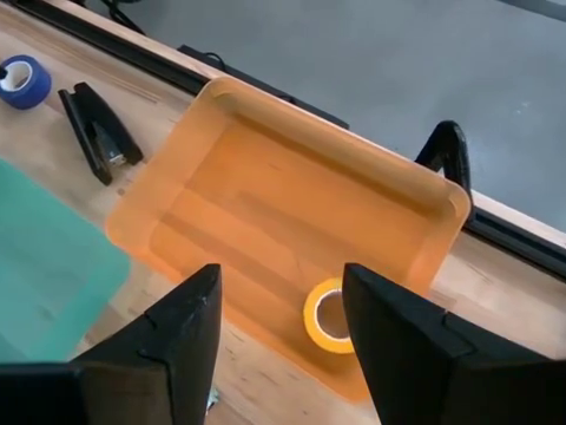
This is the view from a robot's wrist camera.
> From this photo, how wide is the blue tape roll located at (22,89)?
roughly 64 mm
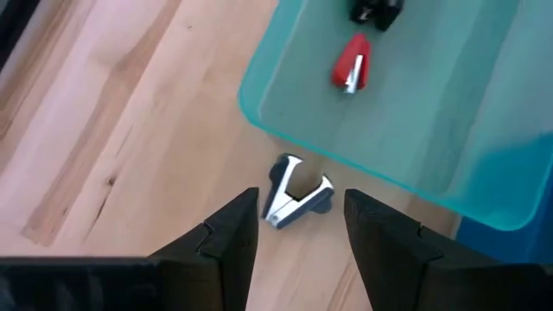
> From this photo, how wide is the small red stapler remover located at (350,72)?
roughly 24 mm
